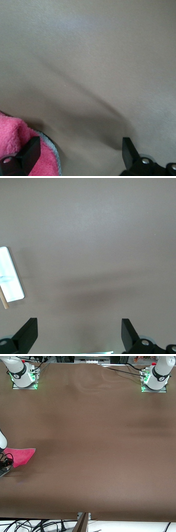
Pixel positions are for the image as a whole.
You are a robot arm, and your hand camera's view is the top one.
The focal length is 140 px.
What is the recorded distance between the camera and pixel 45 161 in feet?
0.470

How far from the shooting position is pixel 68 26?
0.471 ft

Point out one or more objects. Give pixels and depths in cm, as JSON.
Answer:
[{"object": "towel", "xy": [0, 139], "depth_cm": 11.5}]

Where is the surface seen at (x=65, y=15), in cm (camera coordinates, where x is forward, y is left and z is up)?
(14.3, 2.3, 7.3)

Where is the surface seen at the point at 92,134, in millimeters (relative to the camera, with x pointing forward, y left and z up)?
(153, -5, -50)

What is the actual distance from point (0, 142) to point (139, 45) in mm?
151

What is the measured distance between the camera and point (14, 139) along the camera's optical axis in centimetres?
11.9

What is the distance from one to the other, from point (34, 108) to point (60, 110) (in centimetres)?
2.9

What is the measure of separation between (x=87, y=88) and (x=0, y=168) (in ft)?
0.312

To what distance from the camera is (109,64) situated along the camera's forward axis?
14.4 centimetres

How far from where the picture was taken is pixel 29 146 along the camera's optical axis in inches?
5.05

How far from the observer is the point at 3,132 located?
11.7 cm

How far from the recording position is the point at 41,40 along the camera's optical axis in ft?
0.483

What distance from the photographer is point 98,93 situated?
148 mm
